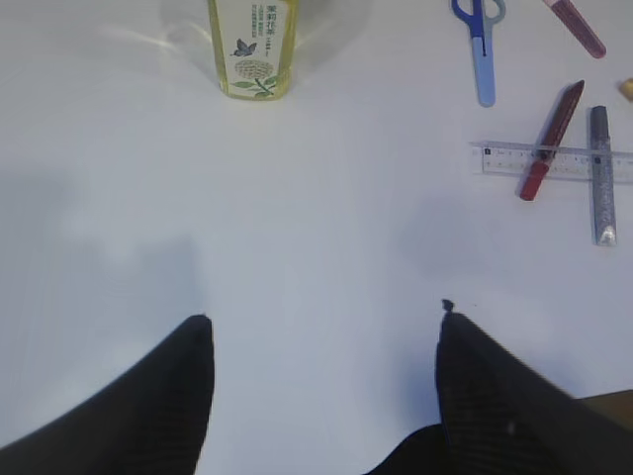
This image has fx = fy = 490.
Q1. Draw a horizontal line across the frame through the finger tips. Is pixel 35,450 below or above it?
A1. In the frame, pixel 35,450 is below the finger tips.

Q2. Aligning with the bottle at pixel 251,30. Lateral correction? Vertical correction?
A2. Just 48 millimetres left and 75 millimetres up.

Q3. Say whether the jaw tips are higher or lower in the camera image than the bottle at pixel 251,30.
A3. The jaw tips are lower in the camera image.

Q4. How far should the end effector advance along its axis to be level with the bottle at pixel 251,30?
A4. 248 millimetres along the approach axis.

